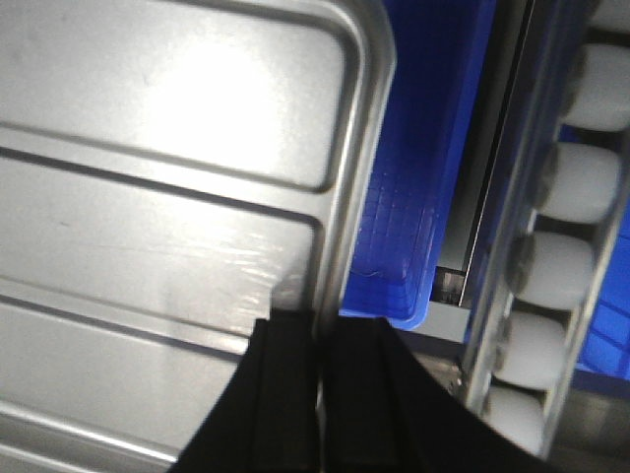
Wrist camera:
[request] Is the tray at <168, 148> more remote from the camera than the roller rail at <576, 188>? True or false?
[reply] False.
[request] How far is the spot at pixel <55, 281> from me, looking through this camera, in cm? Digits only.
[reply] 13.5
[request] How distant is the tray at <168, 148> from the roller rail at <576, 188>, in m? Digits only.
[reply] 0.150
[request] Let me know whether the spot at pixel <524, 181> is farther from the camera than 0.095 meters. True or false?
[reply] True.
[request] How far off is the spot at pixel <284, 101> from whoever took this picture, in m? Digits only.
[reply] 0.112
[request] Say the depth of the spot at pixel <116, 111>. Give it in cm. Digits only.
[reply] 11.8
